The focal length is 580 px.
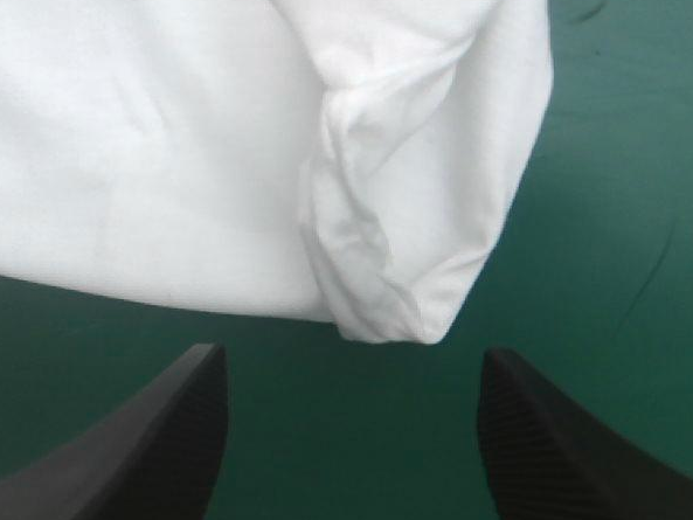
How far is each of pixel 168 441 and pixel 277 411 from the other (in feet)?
0.352

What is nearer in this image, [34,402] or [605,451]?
[605,451]

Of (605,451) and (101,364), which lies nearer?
(605,451)

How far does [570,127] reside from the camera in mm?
152

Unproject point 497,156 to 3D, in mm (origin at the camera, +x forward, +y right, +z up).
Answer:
(148, 39, 27)

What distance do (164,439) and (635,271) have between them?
0.438 ft

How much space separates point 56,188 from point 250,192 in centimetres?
6.0

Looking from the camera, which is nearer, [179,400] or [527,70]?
[179,400]

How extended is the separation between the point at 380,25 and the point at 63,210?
11.1 centimetres

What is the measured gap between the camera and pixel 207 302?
18.1 centimetres

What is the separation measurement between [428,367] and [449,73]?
0.296 ft

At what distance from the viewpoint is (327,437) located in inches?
7.69

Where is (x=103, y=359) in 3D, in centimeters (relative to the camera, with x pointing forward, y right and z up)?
(19.6, -8.1, -3.3)

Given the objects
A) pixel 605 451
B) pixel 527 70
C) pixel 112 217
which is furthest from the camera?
pixel 112 217

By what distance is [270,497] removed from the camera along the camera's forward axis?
0.207 m

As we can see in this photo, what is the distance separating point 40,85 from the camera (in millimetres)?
166

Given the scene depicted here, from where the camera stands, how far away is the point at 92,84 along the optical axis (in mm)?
164

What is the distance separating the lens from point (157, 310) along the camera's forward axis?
0.187 m

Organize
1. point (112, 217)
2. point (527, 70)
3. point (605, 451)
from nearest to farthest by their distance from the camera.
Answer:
point (605, 451) → point (527, 70) → point (112, 217)

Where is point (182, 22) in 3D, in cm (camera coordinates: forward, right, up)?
(15.5, -4.4, 6.5)

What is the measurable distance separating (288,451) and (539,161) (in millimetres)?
124

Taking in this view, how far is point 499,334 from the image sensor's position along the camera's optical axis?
0.175 metres

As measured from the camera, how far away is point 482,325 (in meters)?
0.174
